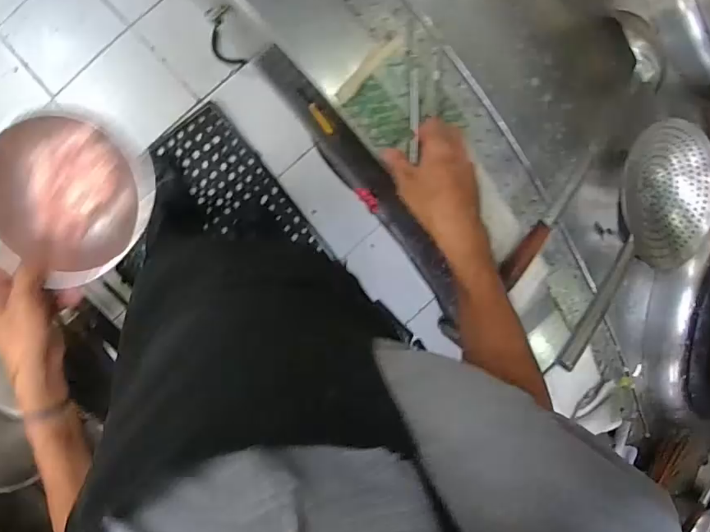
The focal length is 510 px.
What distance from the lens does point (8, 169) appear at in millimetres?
408

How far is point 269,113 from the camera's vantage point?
1314 millimetres

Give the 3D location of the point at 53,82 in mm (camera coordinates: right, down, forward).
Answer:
(-798, -509, 1135)

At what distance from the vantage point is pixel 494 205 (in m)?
0.620

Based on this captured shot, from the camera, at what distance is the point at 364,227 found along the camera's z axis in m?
1.477

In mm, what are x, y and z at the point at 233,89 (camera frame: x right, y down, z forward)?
(-311, -474, 1276)

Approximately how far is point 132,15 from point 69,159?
97.9 centimetres

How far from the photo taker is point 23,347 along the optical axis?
0.374m

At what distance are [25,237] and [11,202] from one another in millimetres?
41

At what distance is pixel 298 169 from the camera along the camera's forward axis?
4.544 feet

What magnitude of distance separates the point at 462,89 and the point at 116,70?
0.981 m

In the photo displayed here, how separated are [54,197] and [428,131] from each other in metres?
0.385

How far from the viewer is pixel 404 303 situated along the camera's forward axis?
1.528 meters

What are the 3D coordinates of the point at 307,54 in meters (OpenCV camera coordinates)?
(-0.048, -0.252, 0.570)

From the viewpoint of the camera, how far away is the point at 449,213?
47.4 centimetres

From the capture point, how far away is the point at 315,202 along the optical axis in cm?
142.3
